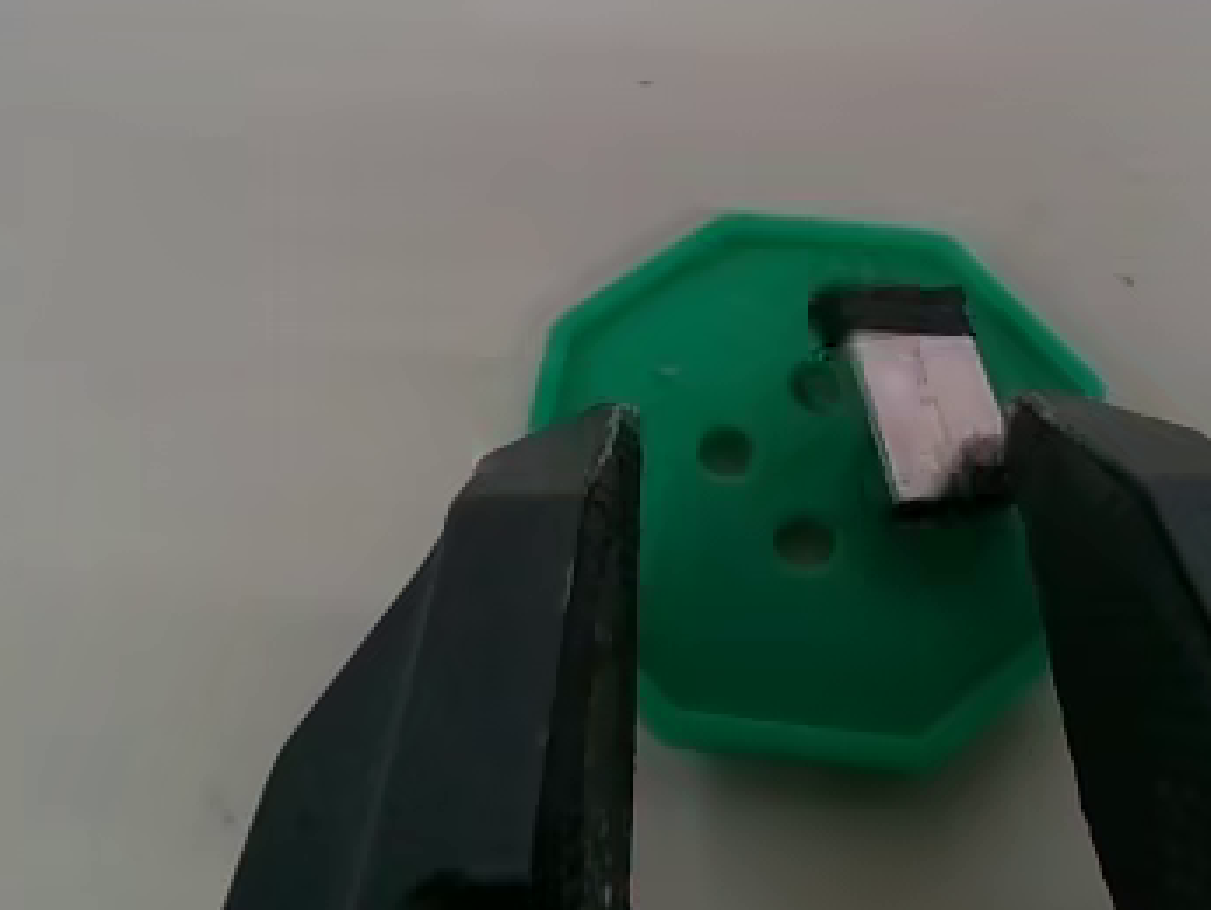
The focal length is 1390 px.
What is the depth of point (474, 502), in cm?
7.5
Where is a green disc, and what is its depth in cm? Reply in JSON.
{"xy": [803, 519], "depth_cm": 10.7}
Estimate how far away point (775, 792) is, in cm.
9.6
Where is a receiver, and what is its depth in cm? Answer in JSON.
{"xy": [925, 421], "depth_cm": 10.5}
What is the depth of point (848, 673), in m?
0.099
